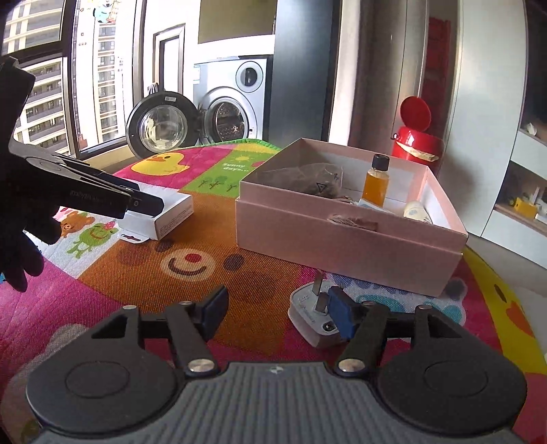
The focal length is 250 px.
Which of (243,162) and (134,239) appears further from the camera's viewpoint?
(243,162)

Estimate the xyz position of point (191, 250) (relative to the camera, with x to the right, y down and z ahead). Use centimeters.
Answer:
(-8.2, 2.0, 23.7)

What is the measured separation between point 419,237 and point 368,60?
1.28 meters

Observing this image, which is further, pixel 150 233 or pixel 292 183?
pixel 292 183

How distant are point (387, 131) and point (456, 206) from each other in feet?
2.21

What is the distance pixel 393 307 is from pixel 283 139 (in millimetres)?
1260

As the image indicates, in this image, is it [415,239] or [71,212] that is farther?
[71,212]

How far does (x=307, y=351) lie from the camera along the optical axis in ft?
0.49

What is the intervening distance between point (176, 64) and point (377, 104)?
146.8 centimetres

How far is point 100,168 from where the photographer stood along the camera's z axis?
1.75m

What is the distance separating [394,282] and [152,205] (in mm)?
222

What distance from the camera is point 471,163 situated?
115.6cm

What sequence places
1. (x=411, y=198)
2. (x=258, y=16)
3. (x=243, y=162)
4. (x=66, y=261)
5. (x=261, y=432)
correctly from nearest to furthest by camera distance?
(x=261, y=432), (x=66, y=261), (x=411, y=198), (x=243, y=162), (x=258, y=16)

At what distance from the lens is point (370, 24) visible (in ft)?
3.00

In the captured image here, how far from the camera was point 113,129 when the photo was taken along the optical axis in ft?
6.13

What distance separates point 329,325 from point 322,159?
0.915 ft

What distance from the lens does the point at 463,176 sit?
48.20 inches

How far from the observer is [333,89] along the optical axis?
3.476ft

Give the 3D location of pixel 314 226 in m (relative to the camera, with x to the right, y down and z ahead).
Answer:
(0.030, -0.003, 0.203)

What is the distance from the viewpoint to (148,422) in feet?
0.11

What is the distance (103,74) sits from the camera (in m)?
1.55

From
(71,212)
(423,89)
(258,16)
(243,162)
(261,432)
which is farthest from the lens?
(258,16)

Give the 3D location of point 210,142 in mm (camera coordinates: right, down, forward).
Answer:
(-449, -594, 1605)
